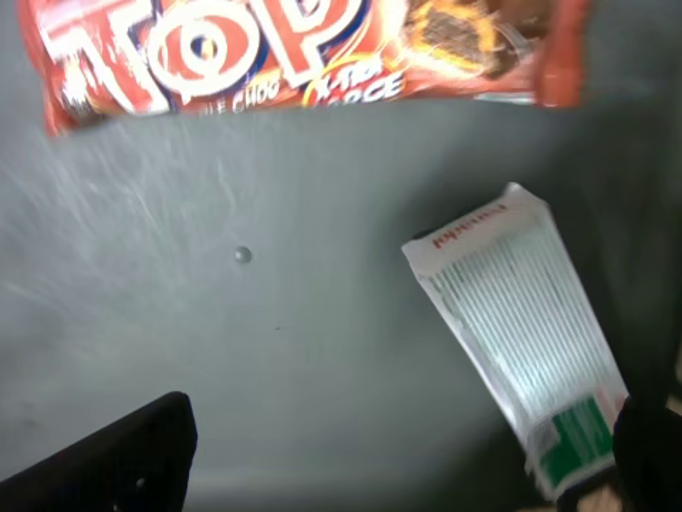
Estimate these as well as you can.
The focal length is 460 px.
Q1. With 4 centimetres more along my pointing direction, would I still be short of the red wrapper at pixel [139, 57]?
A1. yes

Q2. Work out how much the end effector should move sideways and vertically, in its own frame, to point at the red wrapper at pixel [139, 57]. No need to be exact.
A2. 0.08 metres left; 0.07 metres up

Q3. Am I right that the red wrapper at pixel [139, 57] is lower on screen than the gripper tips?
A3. no

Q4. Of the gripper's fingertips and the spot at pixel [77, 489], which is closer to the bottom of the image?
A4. the spot at pixel [77, 489]

